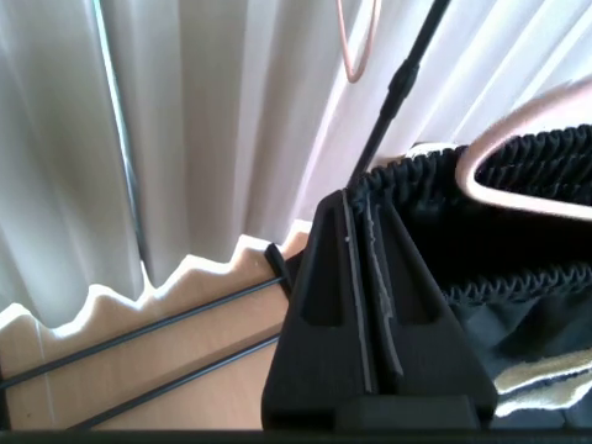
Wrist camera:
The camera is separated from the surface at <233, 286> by 48.5 inches.
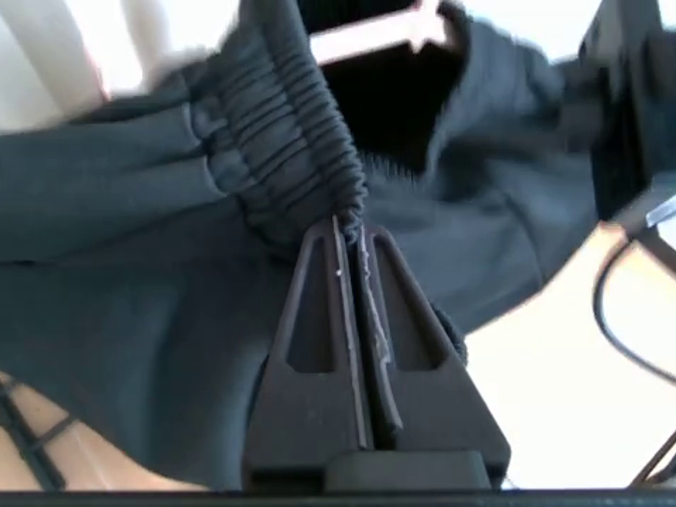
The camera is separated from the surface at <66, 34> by 26.0 inches.
